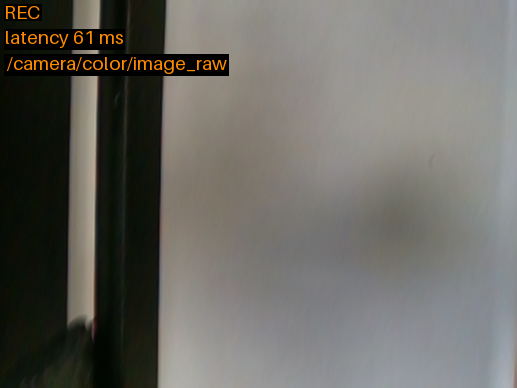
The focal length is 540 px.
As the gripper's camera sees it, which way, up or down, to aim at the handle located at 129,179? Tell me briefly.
In the picture, up.
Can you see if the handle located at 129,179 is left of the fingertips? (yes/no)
yes
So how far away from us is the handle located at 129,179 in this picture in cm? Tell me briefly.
Close to 9.2 cm.
